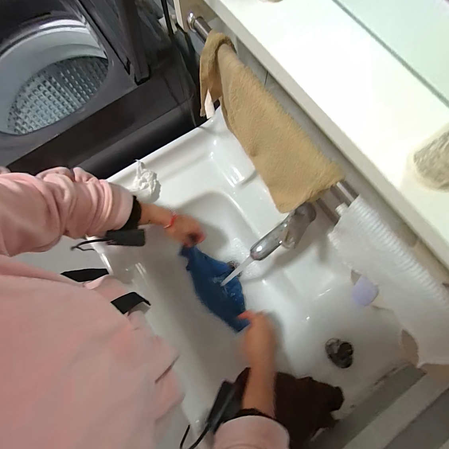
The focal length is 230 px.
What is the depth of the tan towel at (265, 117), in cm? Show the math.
Endpoints: (207, 36), (334, 185)
True size ≈ 32.0 cm
Size in pixels = √((334 − 207)² + (185 − 36)²) = 196 px
Depth = focal length × true size / size in pixels = 230 × 32.0 / 196 = 37.6 cm
